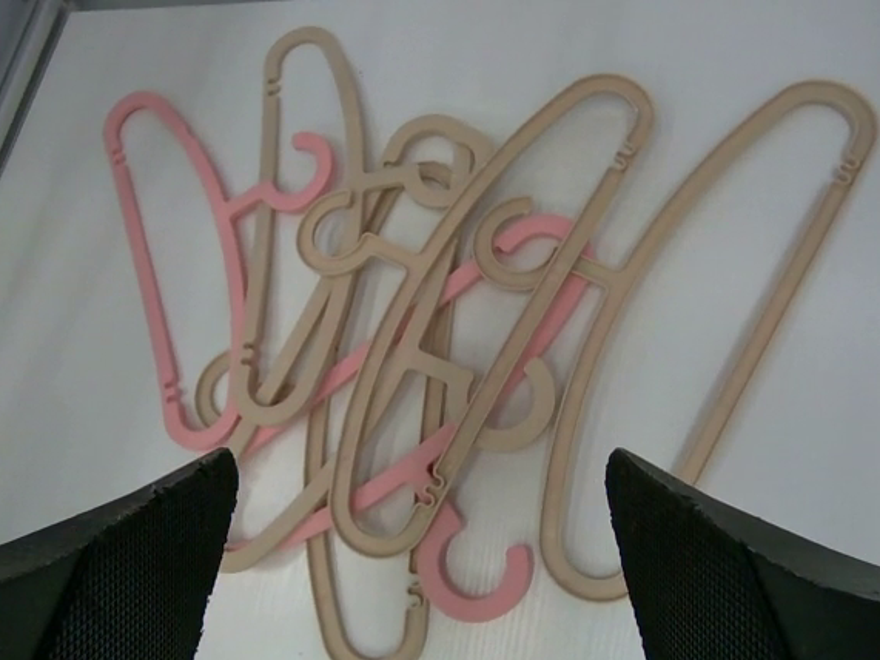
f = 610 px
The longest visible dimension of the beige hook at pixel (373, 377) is 407 millimetres.
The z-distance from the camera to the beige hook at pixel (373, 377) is 464 millimetres.
